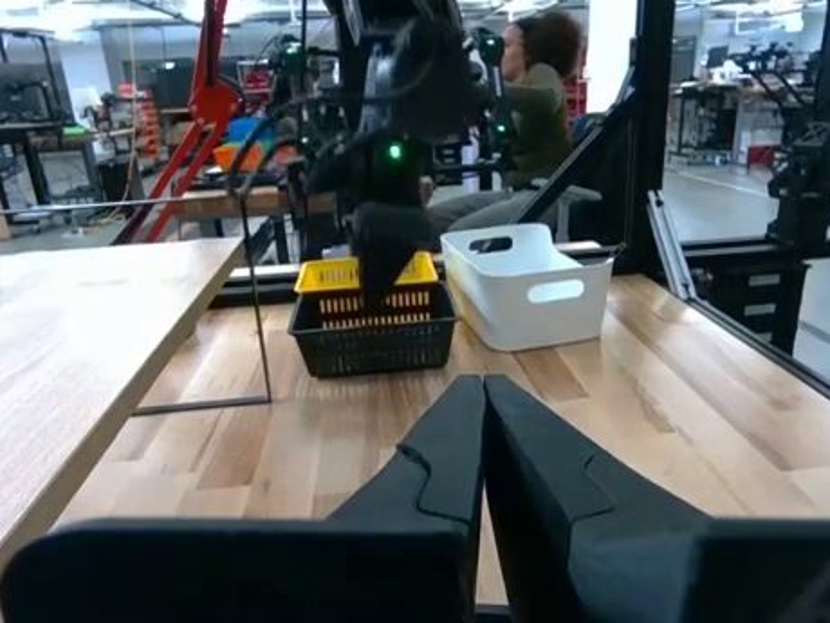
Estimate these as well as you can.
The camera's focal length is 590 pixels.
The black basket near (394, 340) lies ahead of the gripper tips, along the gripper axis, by 0.40 metres.
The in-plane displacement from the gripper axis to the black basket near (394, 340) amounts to 0.05 metres left and 0.16 metres down.
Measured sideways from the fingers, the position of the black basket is 0.05 metres left.
